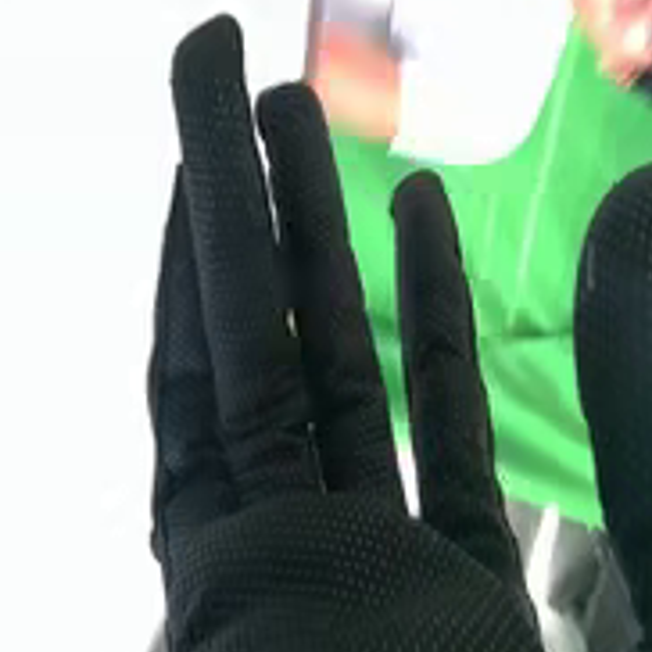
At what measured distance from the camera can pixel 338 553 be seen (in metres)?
0.07

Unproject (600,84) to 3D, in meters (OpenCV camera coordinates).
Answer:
(0.720, -0.357, 1.031)

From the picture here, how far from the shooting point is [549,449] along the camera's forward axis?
4.168 ft

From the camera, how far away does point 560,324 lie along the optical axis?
1.22 m

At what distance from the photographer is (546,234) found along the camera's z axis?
3.851 feet

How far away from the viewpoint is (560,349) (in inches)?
48.59

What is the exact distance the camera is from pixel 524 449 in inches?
50.74

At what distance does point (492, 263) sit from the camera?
123.1 cm

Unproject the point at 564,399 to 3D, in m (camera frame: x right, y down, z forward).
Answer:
(0.743, 0.129, 1.246)

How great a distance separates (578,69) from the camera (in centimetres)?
103.0

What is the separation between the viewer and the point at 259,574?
0.07 m

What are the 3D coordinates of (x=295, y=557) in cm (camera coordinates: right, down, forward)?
(-0.5, 2.3, 7.3)
